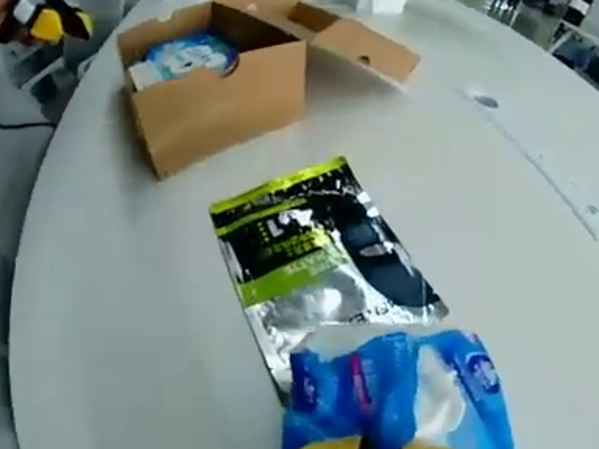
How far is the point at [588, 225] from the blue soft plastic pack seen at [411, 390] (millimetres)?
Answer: Somewhere around 315mm.
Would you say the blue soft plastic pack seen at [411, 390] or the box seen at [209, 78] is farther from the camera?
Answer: The box, I'd say.
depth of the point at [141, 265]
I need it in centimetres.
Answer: About 23.0cm.
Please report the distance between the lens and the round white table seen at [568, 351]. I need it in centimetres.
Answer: 17.1cm or so.
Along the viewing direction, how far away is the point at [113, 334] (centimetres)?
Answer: Roughly 19.6cm from the viewpoint.
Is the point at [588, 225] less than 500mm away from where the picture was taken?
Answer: yes
